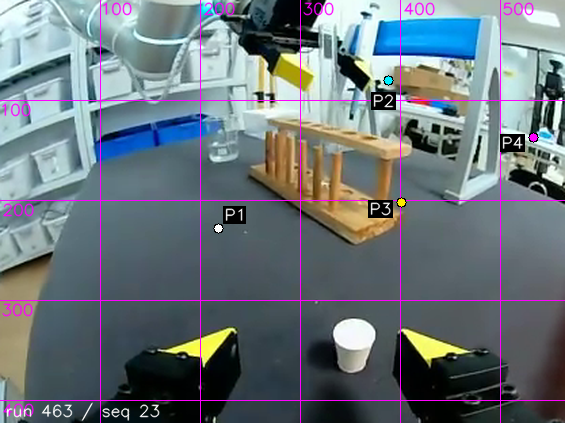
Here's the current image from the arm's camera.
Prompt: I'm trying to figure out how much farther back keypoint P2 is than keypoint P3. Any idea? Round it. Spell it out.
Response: Two hundred eighty-two centimetres.

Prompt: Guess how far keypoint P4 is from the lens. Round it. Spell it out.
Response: One hundred thirty-five centimetres.

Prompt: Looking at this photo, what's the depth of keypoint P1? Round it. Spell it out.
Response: Twenty-nine centimetres.

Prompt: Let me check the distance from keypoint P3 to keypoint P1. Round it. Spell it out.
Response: Twenty-two centimetres.

